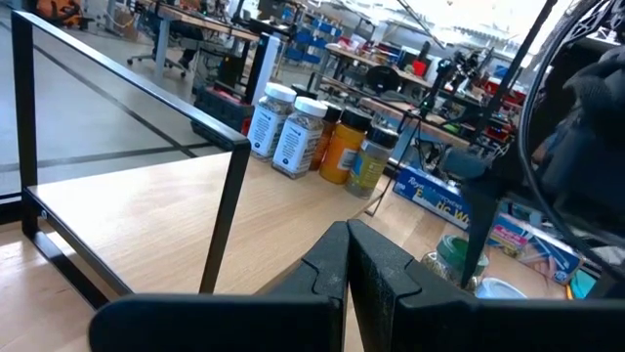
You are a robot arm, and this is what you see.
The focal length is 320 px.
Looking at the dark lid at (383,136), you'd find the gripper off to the left in this shot.
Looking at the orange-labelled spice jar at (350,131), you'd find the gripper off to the left in this shot.
